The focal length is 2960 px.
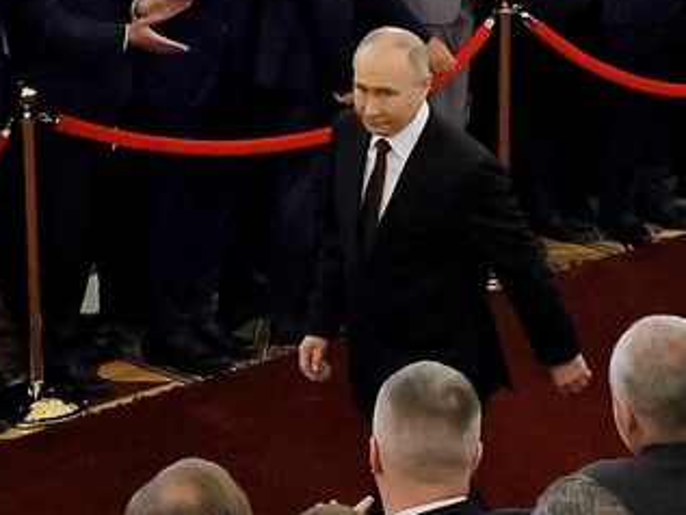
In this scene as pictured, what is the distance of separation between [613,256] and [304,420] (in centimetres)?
187

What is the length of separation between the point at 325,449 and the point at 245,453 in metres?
0.23

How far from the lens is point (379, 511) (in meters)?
7.62

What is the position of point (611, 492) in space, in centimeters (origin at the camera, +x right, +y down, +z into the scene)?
(50, 44, 558)

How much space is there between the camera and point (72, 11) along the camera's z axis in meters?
8.68

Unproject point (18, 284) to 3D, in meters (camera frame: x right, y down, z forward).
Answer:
(-0.99, 0.08, 9.03)

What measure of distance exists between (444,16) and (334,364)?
3.92 ft

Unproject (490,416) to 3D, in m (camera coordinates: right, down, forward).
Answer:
(0.43, 0.47, 8.75)

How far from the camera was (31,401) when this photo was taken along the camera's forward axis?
8742mm

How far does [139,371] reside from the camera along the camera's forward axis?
9.21 m

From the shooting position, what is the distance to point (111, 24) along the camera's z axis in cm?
866

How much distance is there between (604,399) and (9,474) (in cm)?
184

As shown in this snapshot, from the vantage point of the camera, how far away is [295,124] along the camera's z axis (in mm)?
9304

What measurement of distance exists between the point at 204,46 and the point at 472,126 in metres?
1.62

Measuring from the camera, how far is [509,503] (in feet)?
26.9

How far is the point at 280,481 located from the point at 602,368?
4.43ft

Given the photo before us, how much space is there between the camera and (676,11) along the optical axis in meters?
10.3

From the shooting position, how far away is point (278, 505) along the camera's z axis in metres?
8.19
